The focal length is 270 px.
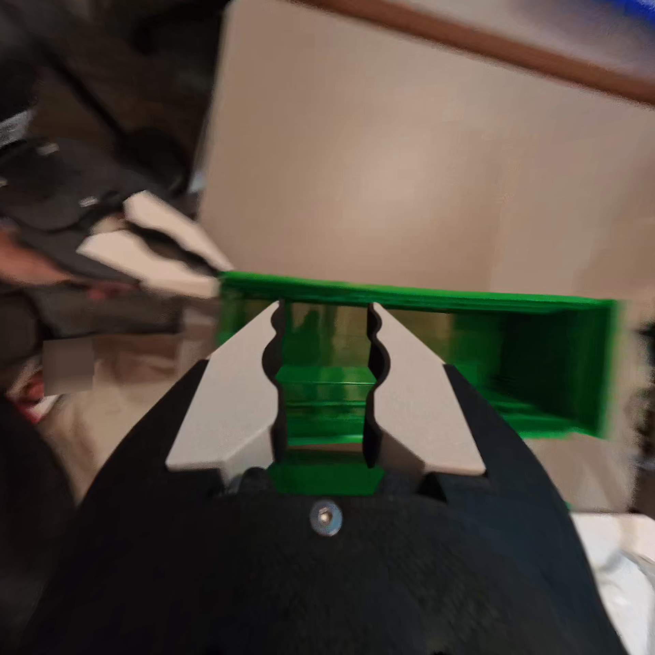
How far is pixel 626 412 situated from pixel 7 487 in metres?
0.724

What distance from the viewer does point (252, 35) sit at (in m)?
0.281

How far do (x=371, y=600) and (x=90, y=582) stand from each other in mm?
46

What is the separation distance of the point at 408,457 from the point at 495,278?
329 mm

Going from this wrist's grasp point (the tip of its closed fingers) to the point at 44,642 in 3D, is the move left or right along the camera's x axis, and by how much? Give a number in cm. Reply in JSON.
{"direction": "left", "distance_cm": 4.1}

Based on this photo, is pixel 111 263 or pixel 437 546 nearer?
pixel 437 546

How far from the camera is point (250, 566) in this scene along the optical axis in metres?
0.044

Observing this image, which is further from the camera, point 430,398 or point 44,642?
point 430,398

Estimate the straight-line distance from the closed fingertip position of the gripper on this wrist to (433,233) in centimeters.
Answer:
22.3

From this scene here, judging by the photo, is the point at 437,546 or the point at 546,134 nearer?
the point at 437,546

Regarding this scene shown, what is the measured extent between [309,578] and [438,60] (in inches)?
17.53

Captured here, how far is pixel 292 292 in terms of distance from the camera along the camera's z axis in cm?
20.4

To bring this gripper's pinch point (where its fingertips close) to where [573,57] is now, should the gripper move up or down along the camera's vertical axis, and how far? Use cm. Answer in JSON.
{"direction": "up", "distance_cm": 30.0}

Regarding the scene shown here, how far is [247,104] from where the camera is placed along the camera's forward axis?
28.4 centimetres

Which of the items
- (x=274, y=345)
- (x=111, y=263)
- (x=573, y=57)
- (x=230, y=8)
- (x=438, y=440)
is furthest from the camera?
(x=573, y=57)

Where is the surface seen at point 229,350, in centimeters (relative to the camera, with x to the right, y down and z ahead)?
(-3.4, 0.8, 9.7)

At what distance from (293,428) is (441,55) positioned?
419 millimetres

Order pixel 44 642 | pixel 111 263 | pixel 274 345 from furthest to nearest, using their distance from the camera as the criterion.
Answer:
1. pixel 111 263
2. pixel 274 345
3. pixel 44 642

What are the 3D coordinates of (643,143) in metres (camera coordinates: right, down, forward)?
(0.392, -0.229, 0.342)

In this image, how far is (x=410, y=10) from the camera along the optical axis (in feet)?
0.970

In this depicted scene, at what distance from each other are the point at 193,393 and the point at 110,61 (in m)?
1.400

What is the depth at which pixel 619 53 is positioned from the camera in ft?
1.066

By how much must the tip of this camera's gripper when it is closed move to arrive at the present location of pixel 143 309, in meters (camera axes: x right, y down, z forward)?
(-0.240, -0.009, 0.204)

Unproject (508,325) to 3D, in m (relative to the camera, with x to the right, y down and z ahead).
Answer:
(0.198, -0.002, 0.301)

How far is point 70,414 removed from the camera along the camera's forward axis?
352 millimetres

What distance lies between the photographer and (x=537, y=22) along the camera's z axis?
0.310 metres

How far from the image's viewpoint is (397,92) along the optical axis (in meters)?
0.302
